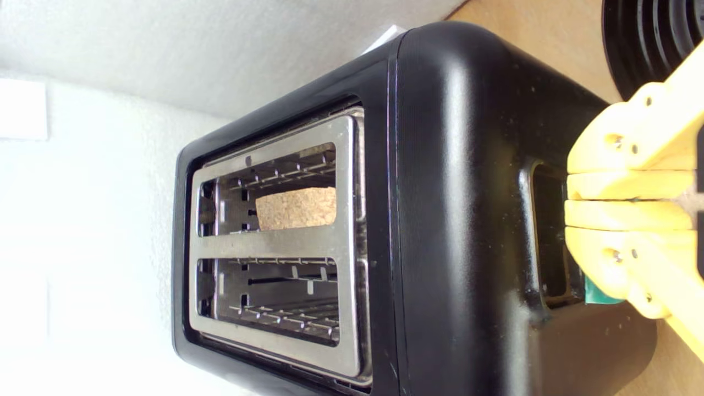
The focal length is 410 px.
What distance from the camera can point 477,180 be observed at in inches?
7.86

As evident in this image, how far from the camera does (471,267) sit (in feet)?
0.65
